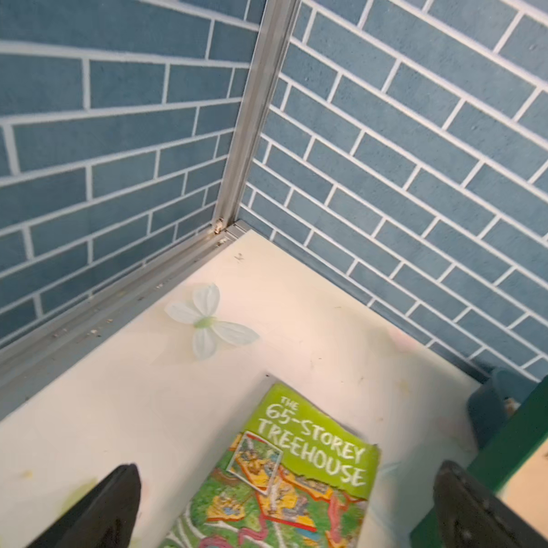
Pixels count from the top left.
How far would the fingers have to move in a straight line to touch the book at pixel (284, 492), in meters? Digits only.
0.20
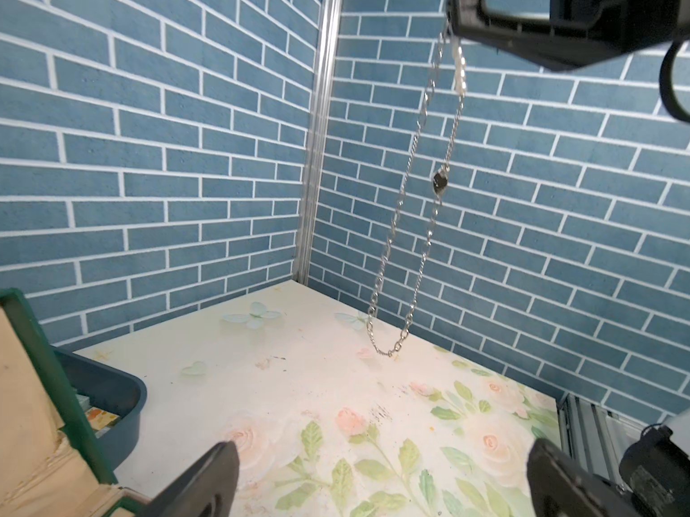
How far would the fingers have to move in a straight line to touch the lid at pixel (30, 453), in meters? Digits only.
0.29
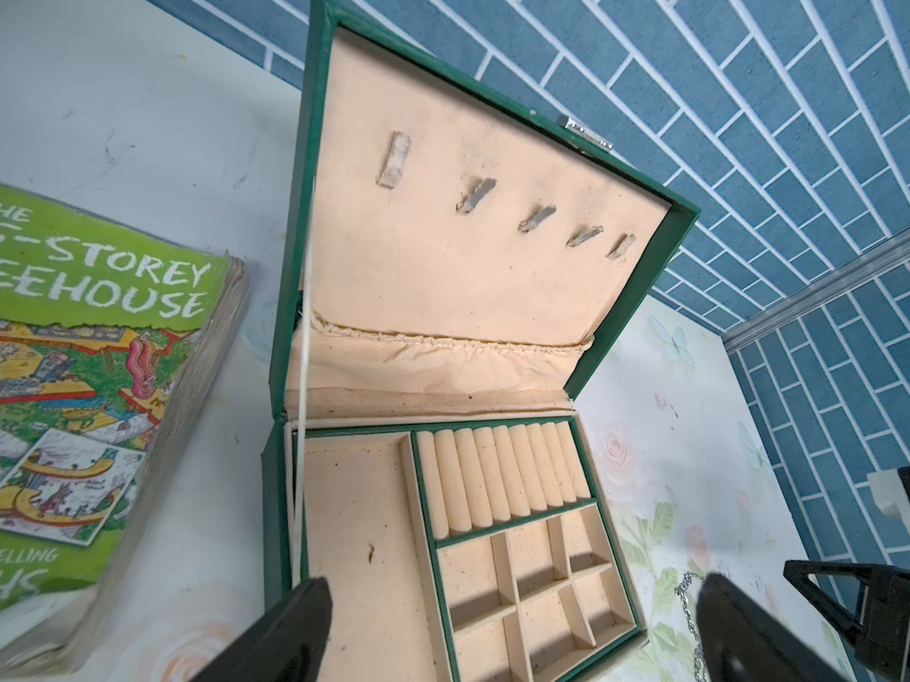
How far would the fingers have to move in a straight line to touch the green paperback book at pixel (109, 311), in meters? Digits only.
0.24
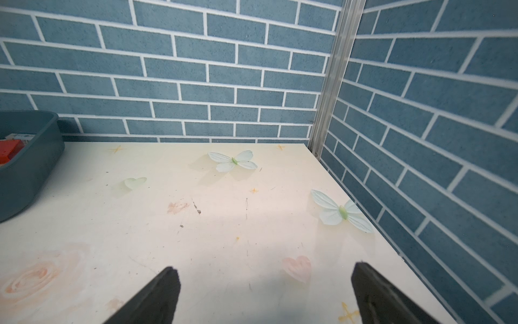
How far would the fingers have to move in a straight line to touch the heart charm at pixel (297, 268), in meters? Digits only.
0.15
